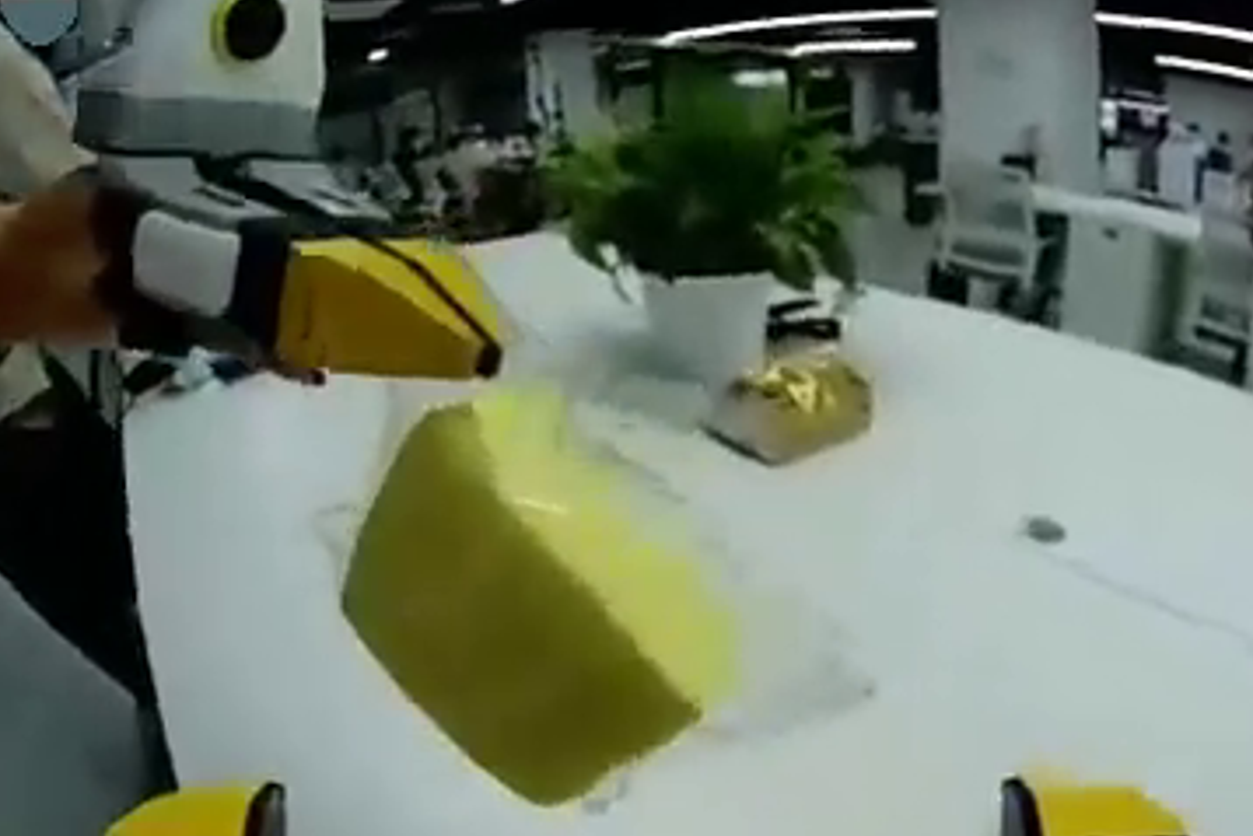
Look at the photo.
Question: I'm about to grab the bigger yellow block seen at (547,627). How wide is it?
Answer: roughly 3.2 inches

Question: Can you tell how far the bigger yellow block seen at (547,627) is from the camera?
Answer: roughly 5.7 inches

